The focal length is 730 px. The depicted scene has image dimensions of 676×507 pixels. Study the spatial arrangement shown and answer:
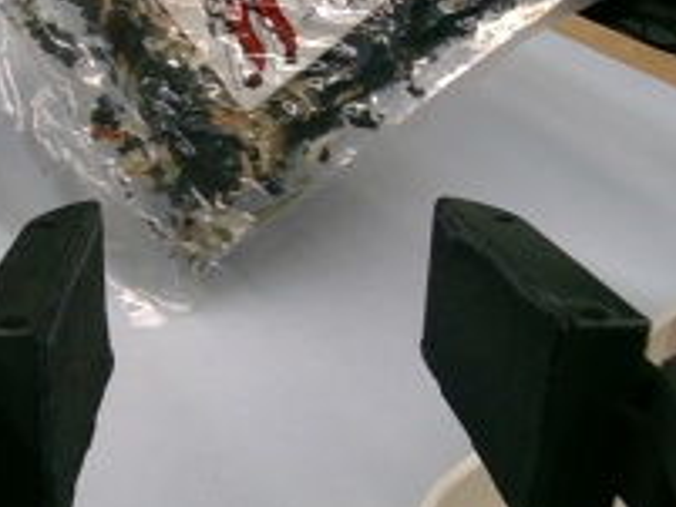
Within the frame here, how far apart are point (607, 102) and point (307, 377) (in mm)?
267

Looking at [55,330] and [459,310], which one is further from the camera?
[459,310]

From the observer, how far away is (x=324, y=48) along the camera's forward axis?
26.7 centimetres

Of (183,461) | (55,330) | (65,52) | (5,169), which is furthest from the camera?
(5,169)

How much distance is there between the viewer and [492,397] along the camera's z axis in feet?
0.297

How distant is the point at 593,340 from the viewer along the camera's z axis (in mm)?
77

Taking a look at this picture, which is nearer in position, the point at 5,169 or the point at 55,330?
the point at 55,330

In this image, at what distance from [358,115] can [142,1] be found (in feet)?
0.325

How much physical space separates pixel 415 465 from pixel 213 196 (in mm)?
118

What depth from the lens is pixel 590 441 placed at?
82 mm

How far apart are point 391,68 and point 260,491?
15.1 centimetres

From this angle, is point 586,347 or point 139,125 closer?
point 586,347

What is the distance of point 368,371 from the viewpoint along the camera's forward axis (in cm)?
28.2

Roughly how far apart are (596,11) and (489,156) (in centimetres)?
176.8

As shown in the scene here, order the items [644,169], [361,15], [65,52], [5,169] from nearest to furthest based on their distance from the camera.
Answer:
[361,15]
[65,52]
[5,169]
[644,169]

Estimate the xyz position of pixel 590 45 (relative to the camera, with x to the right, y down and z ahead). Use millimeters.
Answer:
(166, -141, 519)

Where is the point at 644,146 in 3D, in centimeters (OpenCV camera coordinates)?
(15.8, -5.8, 41.4)

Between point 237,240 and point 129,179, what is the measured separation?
52mm

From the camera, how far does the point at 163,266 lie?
0.303m

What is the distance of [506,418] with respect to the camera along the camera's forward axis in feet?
0.287

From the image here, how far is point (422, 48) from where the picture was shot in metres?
0.263

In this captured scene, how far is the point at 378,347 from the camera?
0.291m

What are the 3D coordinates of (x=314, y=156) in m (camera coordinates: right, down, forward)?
(-0.009, -0.036, 0.269)
